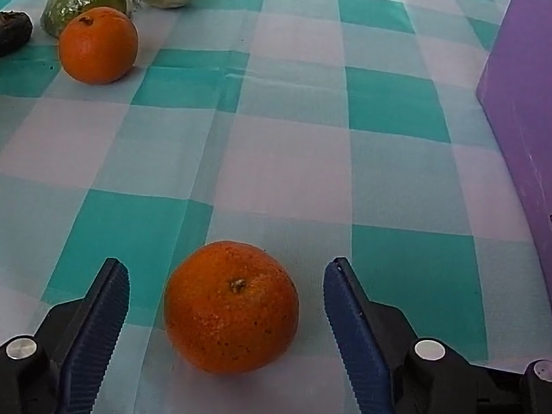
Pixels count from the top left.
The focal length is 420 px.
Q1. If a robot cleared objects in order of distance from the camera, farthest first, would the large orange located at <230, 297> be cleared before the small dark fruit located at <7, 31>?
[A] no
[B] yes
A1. [A] no

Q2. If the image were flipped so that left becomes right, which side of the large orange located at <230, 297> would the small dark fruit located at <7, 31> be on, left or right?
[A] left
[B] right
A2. [B] right

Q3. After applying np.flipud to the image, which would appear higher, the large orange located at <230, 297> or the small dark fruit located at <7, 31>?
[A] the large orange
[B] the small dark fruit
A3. [A] the large orange

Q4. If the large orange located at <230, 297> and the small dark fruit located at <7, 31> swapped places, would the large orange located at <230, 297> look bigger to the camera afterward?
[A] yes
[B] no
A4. [B] no

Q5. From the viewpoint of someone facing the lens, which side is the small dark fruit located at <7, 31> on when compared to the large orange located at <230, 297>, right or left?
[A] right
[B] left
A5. [A] right

